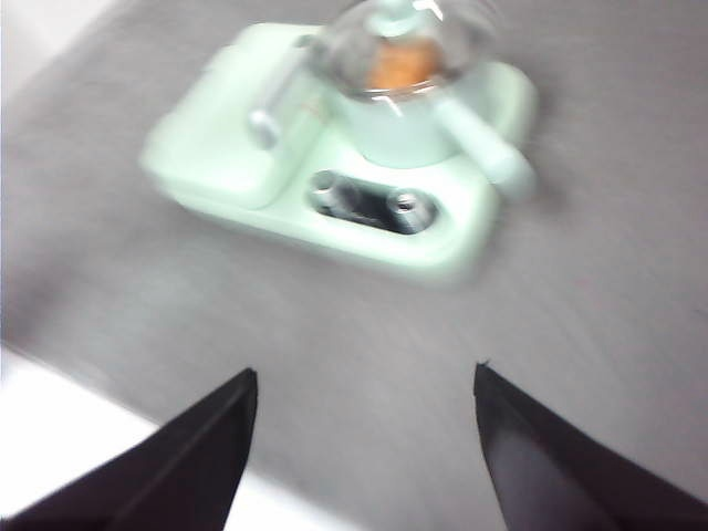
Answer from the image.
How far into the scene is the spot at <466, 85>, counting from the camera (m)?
Approx. 0.43 meters.
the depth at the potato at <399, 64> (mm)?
Approx. 451 millimeters.
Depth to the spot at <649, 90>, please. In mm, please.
Approx. 554 millimeters.
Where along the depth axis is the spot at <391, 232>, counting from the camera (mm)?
Approx. 455 millimeters.
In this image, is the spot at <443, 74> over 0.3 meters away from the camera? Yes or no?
Yes.
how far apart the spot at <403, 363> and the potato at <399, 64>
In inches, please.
Approx. 11 inches.
